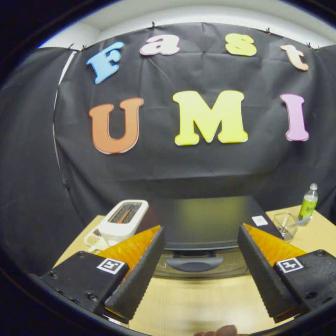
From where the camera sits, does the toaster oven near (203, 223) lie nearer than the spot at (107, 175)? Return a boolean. true
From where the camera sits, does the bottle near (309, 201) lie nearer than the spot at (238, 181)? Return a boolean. true
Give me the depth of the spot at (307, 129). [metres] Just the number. 0.537
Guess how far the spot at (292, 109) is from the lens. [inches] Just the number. 21.1
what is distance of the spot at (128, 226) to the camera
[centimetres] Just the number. 36.4
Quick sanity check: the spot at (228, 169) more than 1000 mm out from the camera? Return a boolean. false
